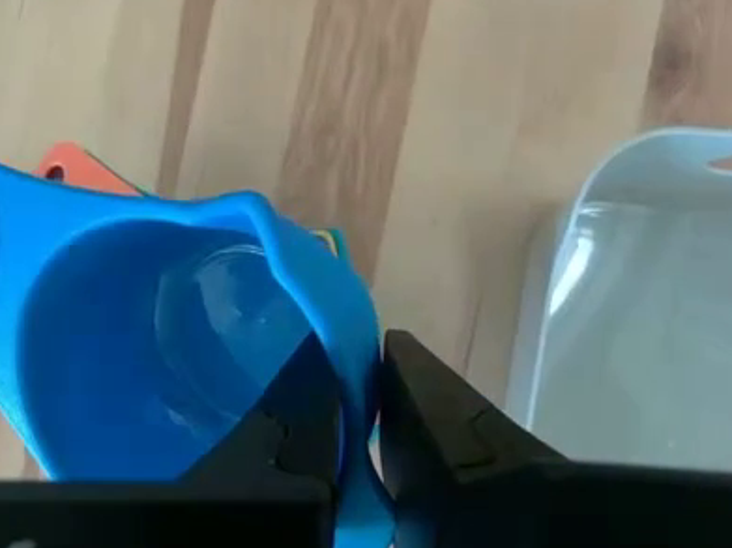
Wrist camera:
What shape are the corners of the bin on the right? Rounded
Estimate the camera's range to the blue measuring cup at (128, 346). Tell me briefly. 12.5 cm from the camera.
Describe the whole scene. A blue container with a wavy rim is held between two dark gripper fingers over a surface of light and darker wood strips. Part of a flat orange-red item with a hole in it pokes out from behind the container. A pale grey bin with rounded corners is partly in view on the right.
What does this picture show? A dark gripper is holding the rim of a blue cup-like container above a wooden surface, with a pale grey bin off to the right.
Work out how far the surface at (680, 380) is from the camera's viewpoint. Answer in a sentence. It's roughly 23.9 cm from the lens.
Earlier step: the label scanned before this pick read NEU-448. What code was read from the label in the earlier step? NEU-448
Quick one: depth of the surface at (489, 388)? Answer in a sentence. That's 24.4 cm.
